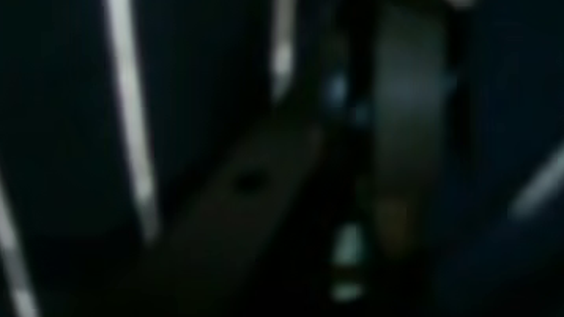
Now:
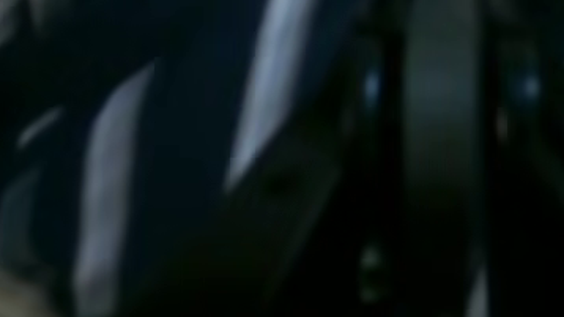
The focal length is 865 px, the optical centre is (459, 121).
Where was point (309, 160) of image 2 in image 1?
on the gripper
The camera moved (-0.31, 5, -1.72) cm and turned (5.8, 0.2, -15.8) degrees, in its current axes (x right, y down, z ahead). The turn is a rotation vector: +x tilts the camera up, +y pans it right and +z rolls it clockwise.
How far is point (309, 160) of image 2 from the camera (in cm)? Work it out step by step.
Match in image 1: it moves with the camera, so can't triangulate
Estimated depth ≈ 8.6 cm
